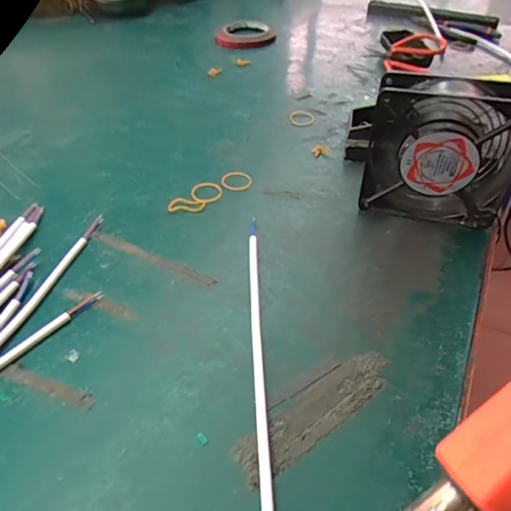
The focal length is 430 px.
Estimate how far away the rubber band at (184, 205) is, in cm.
42.2
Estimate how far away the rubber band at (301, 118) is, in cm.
54.5
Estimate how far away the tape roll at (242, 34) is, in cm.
76.3
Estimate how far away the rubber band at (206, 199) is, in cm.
44.1
